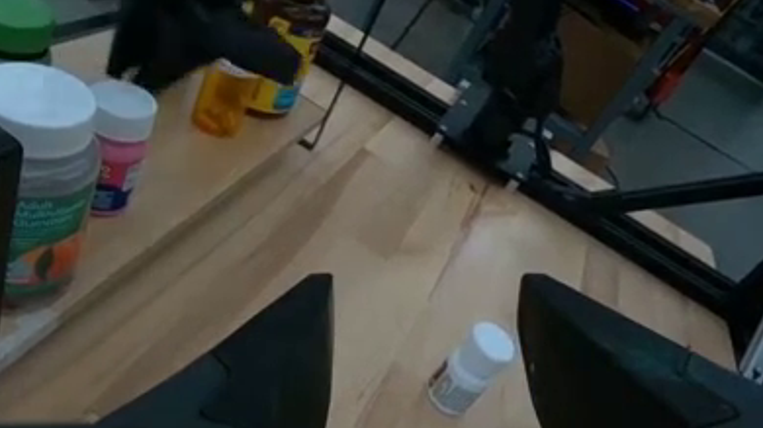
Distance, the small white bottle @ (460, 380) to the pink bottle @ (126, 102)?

About 11 inches.

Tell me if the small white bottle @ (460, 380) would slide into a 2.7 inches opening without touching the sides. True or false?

True.

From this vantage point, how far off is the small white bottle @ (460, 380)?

Roughly 18 inches from the viewpoint.

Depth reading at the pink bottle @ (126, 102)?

That's 14 inches.

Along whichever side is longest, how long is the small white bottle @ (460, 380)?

It measures roughly 3 inches.

